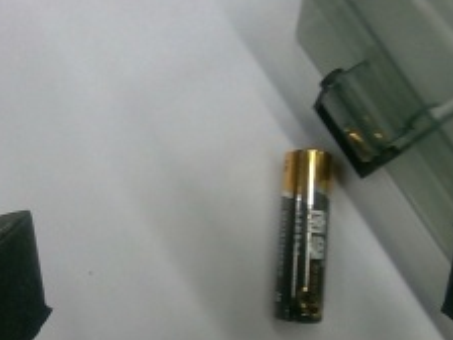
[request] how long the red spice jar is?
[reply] No red spice jar in view
